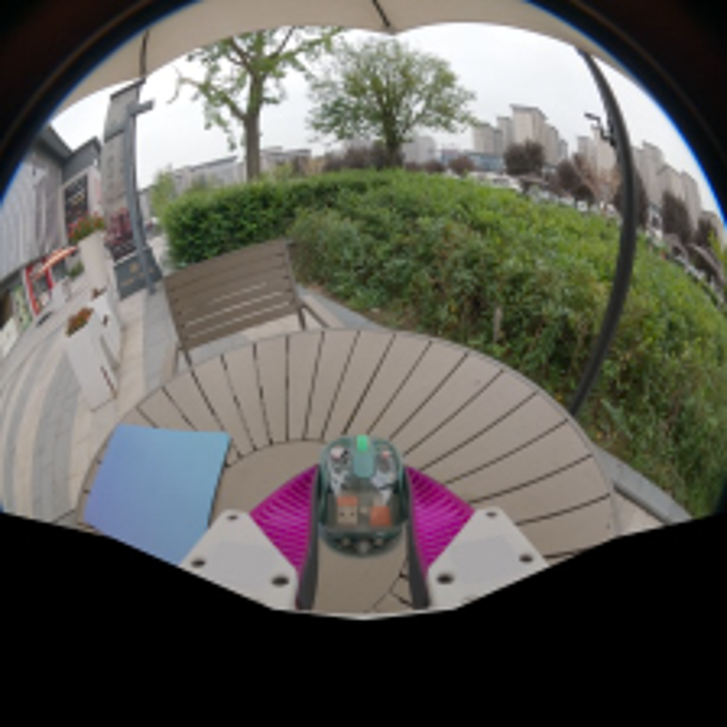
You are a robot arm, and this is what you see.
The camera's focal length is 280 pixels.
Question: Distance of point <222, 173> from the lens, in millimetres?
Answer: about 3808mm

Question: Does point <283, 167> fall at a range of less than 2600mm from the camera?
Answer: no

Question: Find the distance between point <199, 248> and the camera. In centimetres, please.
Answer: about 264.2cm

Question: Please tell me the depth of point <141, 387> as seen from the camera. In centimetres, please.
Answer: about 162.8cm

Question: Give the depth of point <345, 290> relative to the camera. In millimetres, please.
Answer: about 2333mm

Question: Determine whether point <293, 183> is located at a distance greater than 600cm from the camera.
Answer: no

